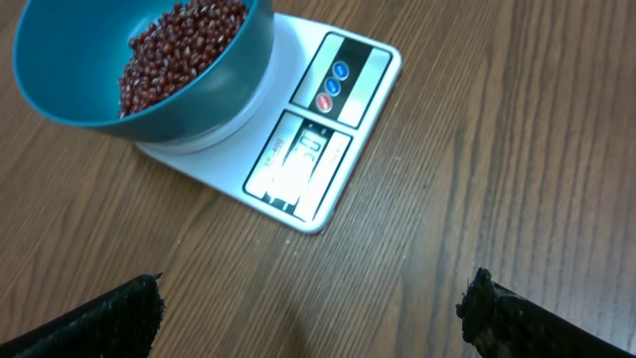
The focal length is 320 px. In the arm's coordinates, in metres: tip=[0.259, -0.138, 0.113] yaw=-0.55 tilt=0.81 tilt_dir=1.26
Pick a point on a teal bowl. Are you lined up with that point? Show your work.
Teal bowl: at (74, 34)
Going straight down, the gripper lands at: (362, 292)
Offset right in the picture ≈ -0.193 m
Offset up in the picture ≈ 0.174 m
Picture right, in the arm's axes = (cos(yaw), sin(yaw)) = (cos(-0.55), sin(-0.55)) = (0.853, -0.523)
Picture up, in the arm's axes = (-sin(yaw), cos(yaw)) = (0.523, 0.853)
Move = offset right · picture right + offset up · picture up = -0.193 · (0.853, -0.523) + 0.174 · (0.523, 0.853) = (-0.074, 0.249) m
Target = tip + move = (0.259, -0.138) + (-0.074, 0.249) = (0.185, 0.111) m
Distance to move = √((-0.074)² + 0.249²) = 0.260 m
Lined up (within 0.02 m)? 0.260 ≥ 0.02, so no
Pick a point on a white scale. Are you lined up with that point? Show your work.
White scale: at (274, 158)
Going straight down, the gripper lands at: (362, 292)
Offset right in the picture ≈ -0.057 m
Offset up in the picture ≈ 0.089 m
Picture right, in the arm's axes = (cos(yaw), sin(yaw)) = (cos(-0.55), sin(-0.55)) = (0.853, -0.523)
Picture up, in the arm's axes = (-sin(yaw), cos(yaw)) = (0.523, 0.853)
Move = offset right · picture right + offset up · picture up = -0.057 · (0.853, -0.523) + 0.089 · (0.523, 0.853) = (-0.002, 0.106) m
Target = tip + move = (0.259, -0.138) + (-0.002, 0.106) = (0.257, -0.032) m
Distance to move = √((-0.002)² + 0.106²) = 0.106 m
Lined up (within 0.02 m)? 0.106 ≥ 0.02, so no
